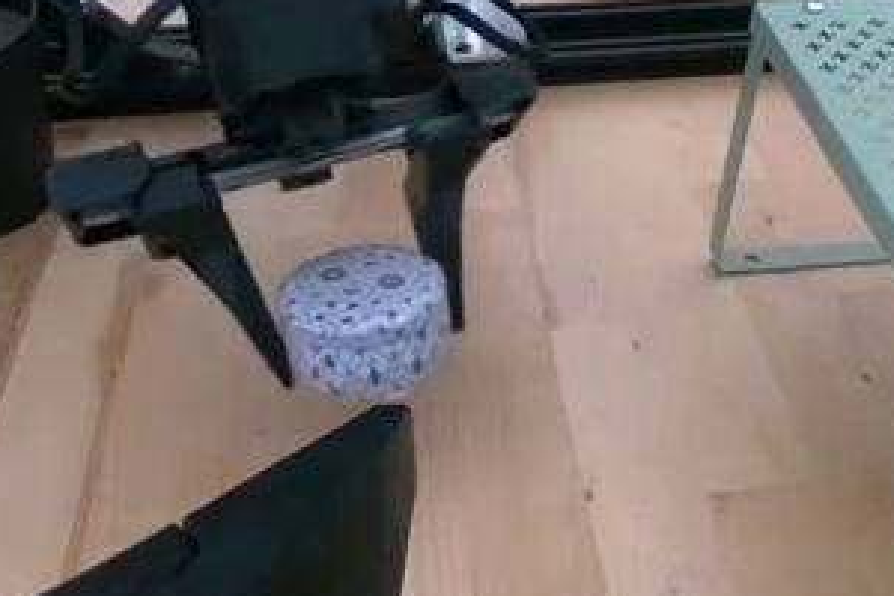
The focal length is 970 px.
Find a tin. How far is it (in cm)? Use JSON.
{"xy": [359, 320], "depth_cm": 33.2}
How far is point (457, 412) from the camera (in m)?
0.402
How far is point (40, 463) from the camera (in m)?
0.378
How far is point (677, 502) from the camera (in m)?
0.371
